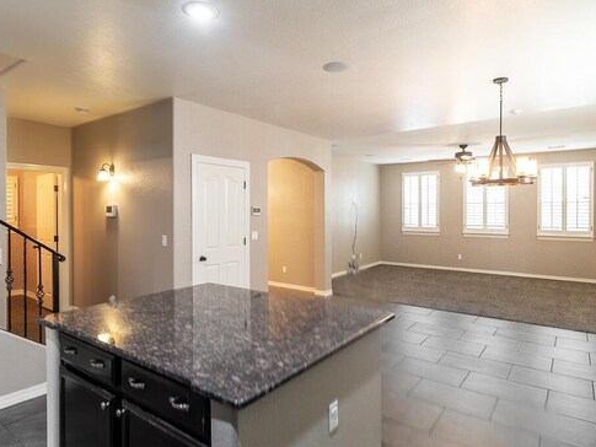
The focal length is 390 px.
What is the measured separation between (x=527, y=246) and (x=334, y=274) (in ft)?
14.1

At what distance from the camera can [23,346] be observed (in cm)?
313

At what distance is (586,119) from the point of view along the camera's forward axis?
5.28 metres

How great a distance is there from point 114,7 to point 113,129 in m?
2.86

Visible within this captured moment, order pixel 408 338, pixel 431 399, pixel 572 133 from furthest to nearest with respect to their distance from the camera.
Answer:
pixel 572 133 > pixel 408 338 > pixel 431 399

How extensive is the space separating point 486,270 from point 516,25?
758 cm

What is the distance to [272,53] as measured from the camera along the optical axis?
9.63 feet

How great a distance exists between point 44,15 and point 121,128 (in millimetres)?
2451

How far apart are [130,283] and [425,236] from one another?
748cm

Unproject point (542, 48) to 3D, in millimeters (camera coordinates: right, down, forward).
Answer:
(1841, -1318, 2879)

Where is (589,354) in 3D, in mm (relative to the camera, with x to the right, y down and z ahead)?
(3079, 1383, 4066)

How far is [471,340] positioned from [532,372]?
2.97 feet

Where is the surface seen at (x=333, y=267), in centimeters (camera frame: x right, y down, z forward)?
(80, 98, 868)

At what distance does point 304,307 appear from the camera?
2.21 meters

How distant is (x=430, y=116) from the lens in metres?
4.86

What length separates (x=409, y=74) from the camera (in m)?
3.39

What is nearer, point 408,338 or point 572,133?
point 408,338

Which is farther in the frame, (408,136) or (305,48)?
(408,136)

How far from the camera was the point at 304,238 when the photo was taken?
23.6 ft

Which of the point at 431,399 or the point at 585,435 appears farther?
the point at 431,399

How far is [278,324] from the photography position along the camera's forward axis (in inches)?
74.6

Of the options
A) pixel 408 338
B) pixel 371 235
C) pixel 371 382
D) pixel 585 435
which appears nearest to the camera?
pixel 371 382

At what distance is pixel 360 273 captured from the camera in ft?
29.9
